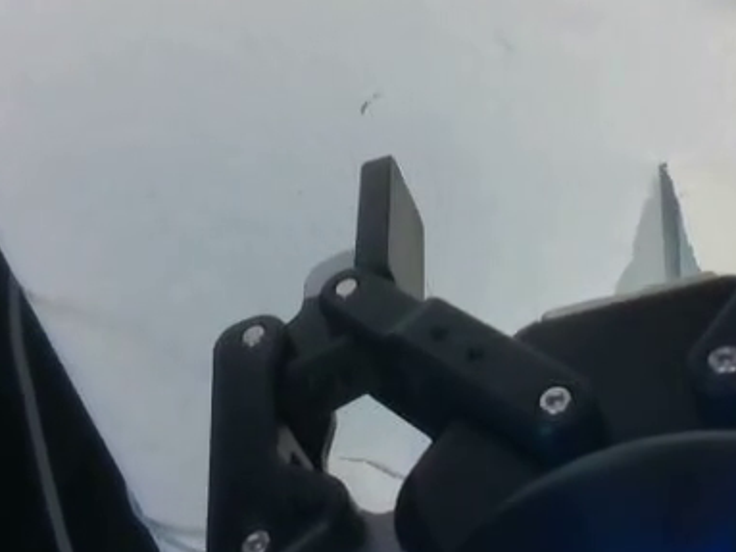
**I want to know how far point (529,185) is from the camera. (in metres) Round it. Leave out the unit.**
0.62

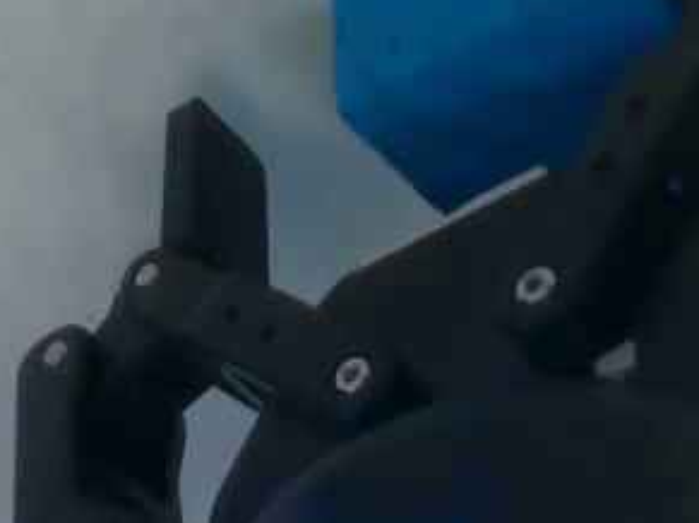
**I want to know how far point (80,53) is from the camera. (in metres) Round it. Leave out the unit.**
0.27

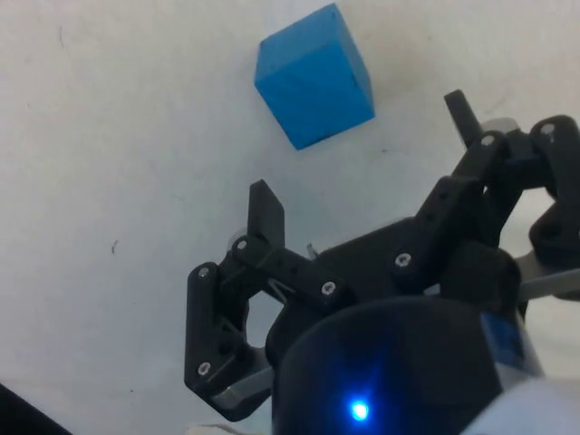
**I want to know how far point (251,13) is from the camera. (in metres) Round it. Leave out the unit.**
0.31

